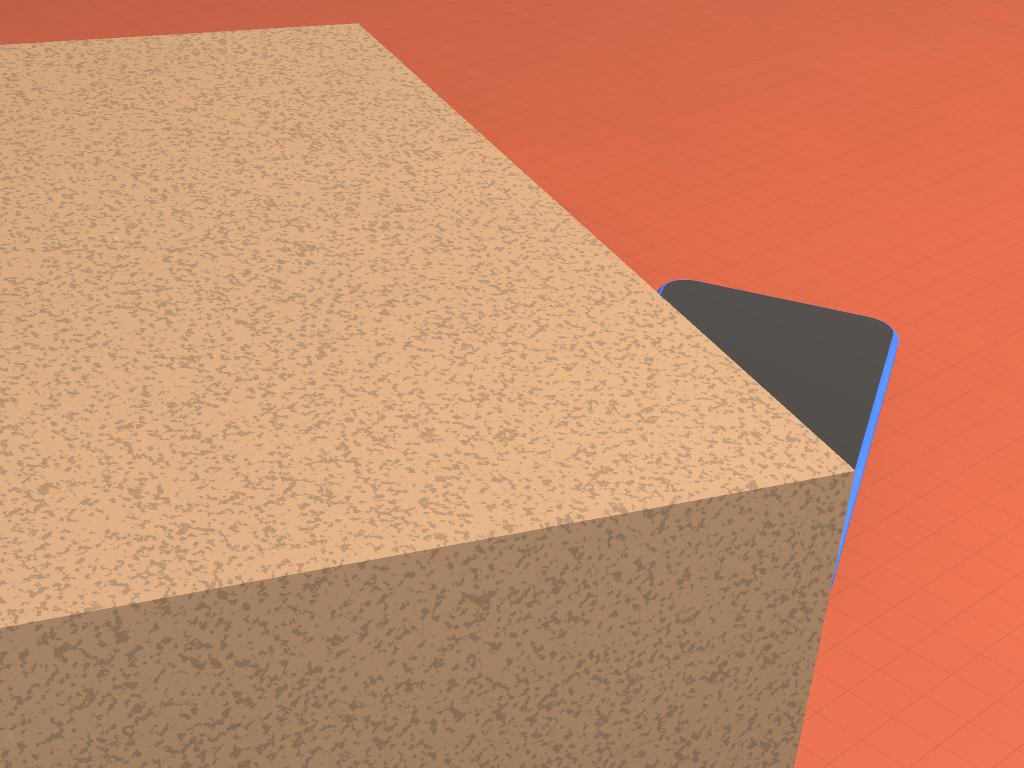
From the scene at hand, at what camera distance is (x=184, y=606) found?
0.283 m

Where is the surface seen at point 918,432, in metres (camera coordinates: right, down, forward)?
(0.116, 0.014, 0.550)

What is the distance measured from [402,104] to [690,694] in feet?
0.593

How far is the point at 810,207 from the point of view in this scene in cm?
68.7

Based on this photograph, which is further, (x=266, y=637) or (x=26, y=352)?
(x=26, y=352)

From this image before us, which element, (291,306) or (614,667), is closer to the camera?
(614,667)

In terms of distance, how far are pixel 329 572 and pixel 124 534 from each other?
32 mm

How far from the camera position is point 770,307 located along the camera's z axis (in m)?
0.593

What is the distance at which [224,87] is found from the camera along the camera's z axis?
460 millimetres

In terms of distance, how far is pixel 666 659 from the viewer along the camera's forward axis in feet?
1.092

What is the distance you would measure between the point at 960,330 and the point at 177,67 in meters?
0.270

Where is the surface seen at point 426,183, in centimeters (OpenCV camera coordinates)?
(-1.9, -4.4, 42.1)

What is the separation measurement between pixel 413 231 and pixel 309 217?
0.022m

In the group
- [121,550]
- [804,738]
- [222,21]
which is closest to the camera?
[121,550]

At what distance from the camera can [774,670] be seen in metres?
0.347

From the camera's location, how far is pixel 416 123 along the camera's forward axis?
0.451 meters

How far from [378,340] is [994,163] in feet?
1.464

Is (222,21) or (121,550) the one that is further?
(222,21)

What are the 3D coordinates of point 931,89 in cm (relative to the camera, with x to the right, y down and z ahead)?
(17.6, -12.3, 81.0)

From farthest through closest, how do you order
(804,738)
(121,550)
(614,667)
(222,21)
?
1. (222,21)
2. (804,738)
3. (614,667)
4. (121,550)

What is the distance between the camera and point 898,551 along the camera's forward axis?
494mm

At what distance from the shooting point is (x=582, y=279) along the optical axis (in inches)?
15.18

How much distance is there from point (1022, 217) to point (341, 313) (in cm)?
40.0
